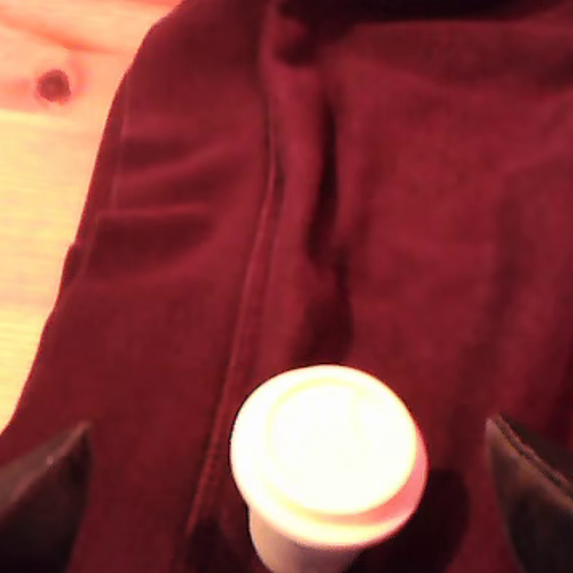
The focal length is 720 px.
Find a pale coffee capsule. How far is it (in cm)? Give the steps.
Pixel: (326, 469)
Edge pixels: (300, 369), (357, 555)
Span in the image = √((357 - 300)² + (555 - 369)²) = 195 px
True span ≈ 3.7 cm
Distance = focal length × true span / span in the image = 720 × 3.7 / 195 = 13.7 cm
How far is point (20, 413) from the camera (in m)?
0.182
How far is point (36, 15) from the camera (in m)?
0.318
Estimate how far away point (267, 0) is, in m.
0.291
